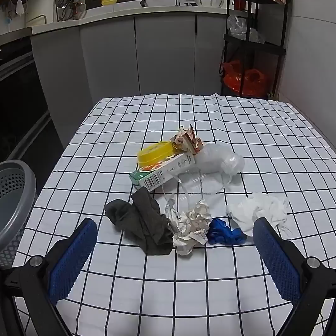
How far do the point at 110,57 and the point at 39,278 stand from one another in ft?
4.13

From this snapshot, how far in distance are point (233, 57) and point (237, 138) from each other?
87.9cm

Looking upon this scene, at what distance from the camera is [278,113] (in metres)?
0.52

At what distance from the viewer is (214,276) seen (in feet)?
0.68

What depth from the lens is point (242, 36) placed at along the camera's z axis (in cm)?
67.8

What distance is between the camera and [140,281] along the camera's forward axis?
8.24 inches

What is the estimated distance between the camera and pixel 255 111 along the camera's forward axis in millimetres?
518

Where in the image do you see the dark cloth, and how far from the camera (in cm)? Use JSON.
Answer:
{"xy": [142, 224], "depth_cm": 23.7}

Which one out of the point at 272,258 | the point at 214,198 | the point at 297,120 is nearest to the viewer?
the point at 272,258

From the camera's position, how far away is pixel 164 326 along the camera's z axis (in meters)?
0.16

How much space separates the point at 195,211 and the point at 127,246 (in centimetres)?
10.7

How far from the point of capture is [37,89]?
632 millimetres

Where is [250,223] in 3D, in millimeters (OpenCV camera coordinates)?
(112, 75, 237)

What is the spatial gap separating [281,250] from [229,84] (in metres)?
0.99

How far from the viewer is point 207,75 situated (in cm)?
110.8

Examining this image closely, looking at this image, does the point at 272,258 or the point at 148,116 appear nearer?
the point at 272,258

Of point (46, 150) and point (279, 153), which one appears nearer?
point (279, 153)

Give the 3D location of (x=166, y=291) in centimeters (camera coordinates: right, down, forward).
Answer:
(-0.3, 14.9, 19.8)
